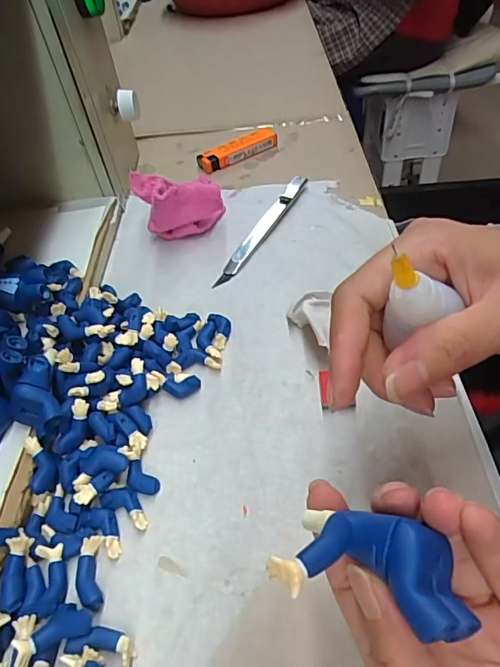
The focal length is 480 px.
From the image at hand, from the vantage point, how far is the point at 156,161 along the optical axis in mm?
473

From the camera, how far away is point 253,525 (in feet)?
0.741

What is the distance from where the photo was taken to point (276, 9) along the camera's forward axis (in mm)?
777

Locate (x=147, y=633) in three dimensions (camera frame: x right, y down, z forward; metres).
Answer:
(-0.043, 0.126, 0.202)

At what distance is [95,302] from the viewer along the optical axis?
0.309 meters

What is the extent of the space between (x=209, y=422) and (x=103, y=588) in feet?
0.307

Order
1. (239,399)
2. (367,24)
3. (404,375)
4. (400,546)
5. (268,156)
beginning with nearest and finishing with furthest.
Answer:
1. (400,546)
2. (404,375)
3. (239,399)
4. (268,156)
5. (367,24)

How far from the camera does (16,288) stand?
296 millimetres

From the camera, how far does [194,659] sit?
193 millimetres

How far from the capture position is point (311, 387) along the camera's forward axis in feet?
0.904

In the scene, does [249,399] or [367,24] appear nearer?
[249,399]

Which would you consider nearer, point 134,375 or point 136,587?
point 136,587

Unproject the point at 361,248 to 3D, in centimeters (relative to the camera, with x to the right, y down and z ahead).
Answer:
(8.2, -6.2, 35.4)

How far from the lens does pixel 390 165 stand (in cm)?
126.9

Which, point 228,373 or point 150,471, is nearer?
point 150,471

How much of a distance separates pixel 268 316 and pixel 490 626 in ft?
0.675

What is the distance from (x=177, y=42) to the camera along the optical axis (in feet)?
2.559

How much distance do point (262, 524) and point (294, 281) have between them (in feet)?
0.562

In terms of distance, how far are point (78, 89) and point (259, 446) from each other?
0.279 m

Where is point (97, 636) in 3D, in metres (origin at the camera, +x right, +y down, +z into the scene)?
(-0.063, 0.124, 0.197)

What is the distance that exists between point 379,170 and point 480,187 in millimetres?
847

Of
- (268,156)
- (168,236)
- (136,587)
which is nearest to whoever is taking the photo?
(136,587)

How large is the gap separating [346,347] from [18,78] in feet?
1.001
